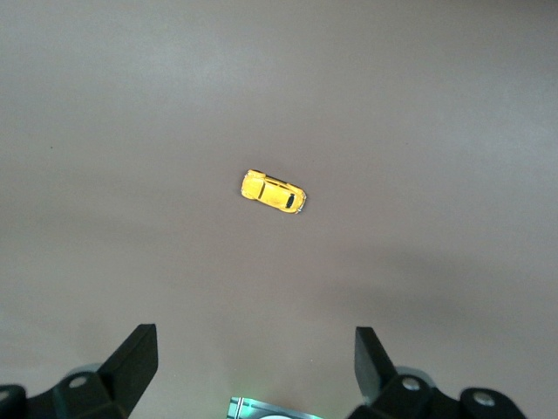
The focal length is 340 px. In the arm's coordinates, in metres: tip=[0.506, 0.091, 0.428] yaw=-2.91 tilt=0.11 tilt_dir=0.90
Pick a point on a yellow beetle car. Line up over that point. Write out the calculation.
Yellow beetle car: at (285, 196)
Going straight down, the gripper lands at: (292, 202)
Gap right in the picture: about -0.012 m
Gap up in the picture: about 0.011 m
Picture right, in the arm's axes = (cos(yaw), sin(yaw)) = (cos(-2.91), sin(-2.91)) = (-0.973, -0.230)
Picture up, in the arm's axes = (-sin(yaw), cos(yaw)) = (0.230, -0.973)
Move = gap right * picture right + gap up * picture up = -0.012 * (-0.973, -0.230) + 0.011 * (0.230, -0.973) = (0.014, -0.008) m
Goal = tip + move = (0.506, 0.091) + (0.014, -0.008) = (0.520, 0.083) m
Distance to move = sqrt(0.014^2 + (-0.008)^2) = 0.016 m
Lined up already (within 0.02 m)? 0.016 < 0.02, so yes
